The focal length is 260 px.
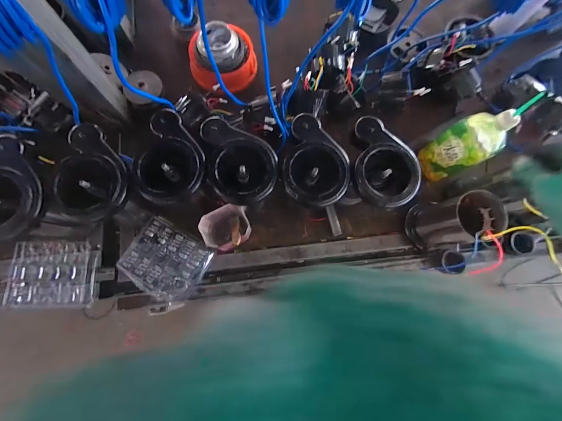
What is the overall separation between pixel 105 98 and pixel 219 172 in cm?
30.7

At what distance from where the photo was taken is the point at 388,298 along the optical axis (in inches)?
22.81

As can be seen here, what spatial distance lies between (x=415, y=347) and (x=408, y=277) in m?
0.14

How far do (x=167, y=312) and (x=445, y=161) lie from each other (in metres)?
0.68

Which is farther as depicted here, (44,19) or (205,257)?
(205,257)

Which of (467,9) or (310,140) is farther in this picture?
(467,9)

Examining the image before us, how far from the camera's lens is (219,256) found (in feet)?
1.88

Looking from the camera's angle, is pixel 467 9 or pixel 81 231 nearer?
pixel 81 231

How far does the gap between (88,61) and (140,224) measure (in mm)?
328

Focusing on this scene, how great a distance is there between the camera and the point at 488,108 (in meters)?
0.63

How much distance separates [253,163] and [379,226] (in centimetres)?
34.9

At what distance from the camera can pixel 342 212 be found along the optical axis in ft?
1.98

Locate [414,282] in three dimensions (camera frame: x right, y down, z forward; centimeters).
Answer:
(30.2, 16.3, 57.5)

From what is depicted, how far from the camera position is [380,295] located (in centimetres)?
58.2

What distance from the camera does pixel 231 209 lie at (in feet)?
1.75

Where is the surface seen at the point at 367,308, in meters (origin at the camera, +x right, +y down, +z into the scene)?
(0.196, 0.222, 0.578)

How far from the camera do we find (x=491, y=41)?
65.0 centimetres

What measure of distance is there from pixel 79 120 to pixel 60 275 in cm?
32.3

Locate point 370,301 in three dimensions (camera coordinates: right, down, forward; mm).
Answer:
(204, 208, 580)

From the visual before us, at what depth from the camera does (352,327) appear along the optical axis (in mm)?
570

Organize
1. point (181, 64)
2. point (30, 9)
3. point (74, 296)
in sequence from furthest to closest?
point (181, 64), point (74, 296), point (30, 9)

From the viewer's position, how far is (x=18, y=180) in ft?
1.30

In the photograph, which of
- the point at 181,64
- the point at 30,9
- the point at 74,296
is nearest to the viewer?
the point at 30,9
